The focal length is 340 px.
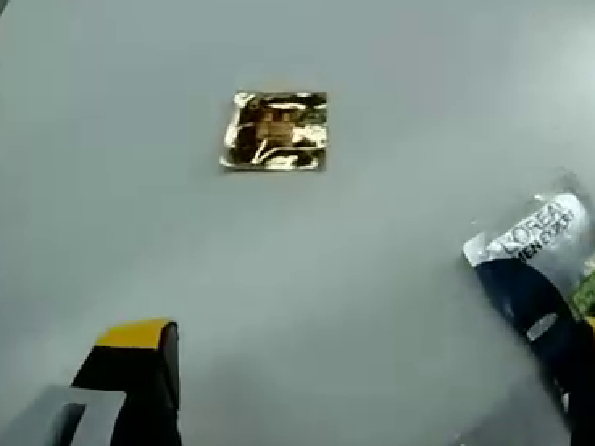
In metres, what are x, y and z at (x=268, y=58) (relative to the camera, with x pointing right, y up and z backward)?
(-0.027, 0.122, -0.238)

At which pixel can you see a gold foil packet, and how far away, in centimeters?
(276,131), 20.9 centimeters

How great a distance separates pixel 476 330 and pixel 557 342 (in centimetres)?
5.1

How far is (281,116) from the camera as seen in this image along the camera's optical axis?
0.701 feet

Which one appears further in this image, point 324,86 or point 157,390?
point 324,86

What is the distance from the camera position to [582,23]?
264mm

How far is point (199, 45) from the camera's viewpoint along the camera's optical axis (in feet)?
0.82

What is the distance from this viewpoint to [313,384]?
15.2 cm

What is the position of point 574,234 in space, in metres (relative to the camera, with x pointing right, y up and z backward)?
(0.171, -0.014, -0.162)

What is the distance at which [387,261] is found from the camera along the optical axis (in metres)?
0.17

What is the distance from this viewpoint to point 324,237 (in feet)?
0.59

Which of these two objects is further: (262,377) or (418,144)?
(418,144)

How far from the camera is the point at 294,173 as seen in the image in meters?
0.20

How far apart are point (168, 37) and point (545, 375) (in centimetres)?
37.4

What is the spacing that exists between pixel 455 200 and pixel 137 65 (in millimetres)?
269

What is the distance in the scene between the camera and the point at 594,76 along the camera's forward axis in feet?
0.73

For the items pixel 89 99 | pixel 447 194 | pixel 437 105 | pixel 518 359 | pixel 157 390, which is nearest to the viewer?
pixel 157 390

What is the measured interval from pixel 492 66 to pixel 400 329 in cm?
22.4
